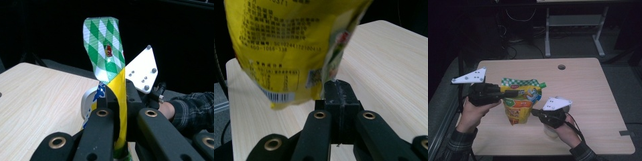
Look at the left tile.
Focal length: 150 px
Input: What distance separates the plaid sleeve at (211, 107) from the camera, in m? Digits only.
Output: 0.385
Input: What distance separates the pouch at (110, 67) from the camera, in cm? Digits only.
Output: 7.5
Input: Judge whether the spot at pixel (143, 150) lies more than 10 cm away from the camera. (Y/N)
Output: N
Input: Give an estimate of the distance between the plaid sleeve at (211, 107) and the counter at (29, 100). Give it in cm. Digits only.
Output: 55.1
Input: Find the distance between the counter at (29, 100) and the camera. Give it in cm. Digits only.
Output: 49.2
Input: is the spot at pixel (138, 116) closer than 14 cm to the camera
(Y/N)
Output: Y
